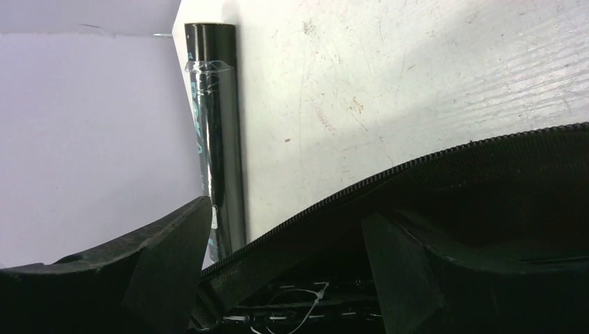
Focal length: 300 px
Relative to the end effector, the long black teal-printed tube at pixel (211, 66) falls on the left.
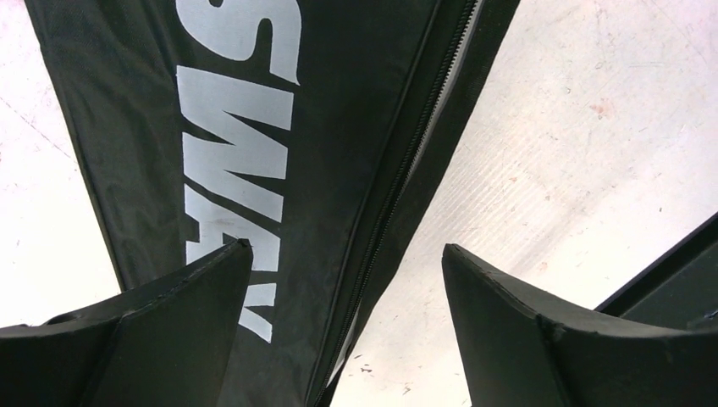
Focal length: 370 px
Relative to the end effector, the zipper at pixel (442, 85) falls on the right.
